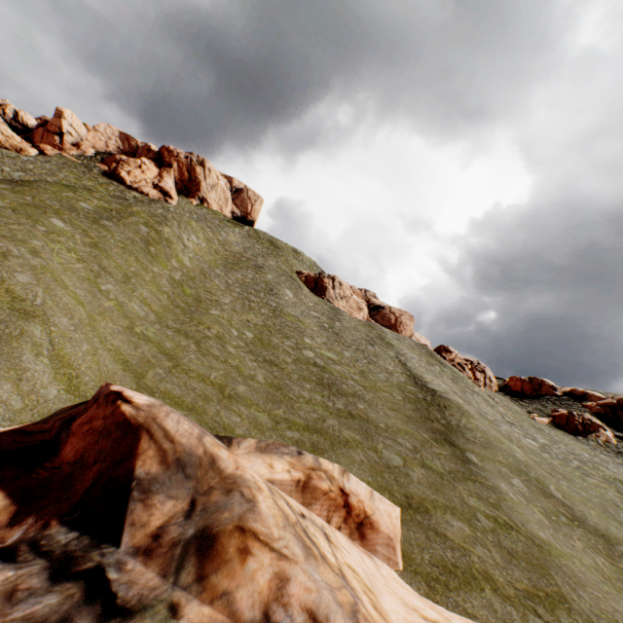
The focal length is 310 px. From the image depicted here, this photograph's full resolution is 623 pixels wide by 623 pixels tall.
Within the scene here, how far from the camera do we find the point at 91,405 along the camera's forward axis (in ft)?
25.0

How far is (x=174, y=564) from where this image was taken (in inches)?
204

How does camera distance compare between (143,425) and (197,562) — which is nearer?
(197,562)

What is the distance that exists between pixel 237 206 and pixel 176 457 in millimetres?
78192

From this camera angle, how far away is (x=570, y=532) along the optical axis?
52.3 ft

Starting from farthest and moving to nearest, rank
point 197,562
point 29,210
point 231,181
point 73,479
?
point 231,181, point 29,210, point 73,479, point 197,562

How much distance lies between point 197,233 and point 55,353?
3363 cm

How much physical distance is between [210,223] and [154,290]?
1625 inches

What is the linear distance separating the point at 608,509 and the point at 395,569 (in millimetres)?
22071

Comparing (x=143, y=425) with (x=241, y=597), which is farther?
(x=143, y=425)

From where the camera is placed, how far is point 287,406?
18.3 meters

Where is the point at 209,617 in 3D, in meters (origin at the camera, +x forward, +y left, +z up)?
(4.59, 1.50, -4.51)

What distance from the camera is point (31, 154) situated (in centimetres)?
4700

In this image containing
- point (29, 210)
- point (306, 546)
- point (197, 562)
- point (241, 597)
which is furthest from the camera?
point (29, 210)

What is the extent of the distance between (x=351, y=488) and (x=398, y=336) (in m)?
45.4

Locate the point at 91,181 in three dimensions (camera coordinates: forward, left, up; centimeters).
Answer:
(5059, 3565, 2111)

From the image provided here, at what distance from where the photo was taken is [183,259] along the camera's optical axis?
30.9 meters

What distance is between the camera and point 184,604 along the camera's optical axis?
470 cm

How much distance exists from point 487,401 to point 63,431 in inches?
1720

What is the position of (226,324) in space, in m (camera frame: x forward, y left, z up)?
(25.66, 7.02, -1.08)

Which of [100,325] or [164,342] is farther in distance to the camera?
[164,342]

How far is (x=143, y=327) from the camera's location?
17.7 meters

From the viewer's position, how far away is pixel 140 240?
2667cm
